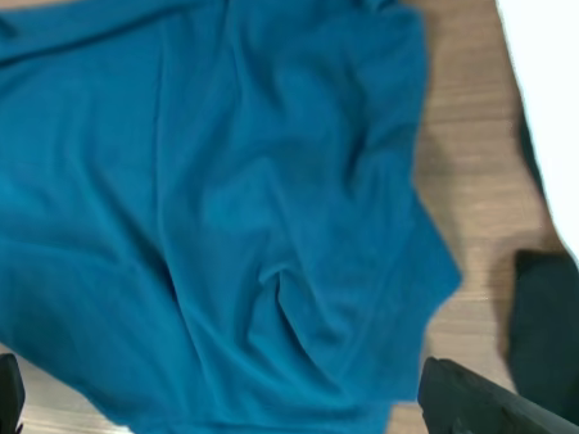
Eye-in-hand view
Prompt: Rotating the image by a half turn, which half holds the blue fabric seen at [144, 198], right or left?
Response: right

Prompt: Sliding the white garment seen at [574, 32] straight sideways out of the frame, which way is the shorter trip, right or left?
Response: right

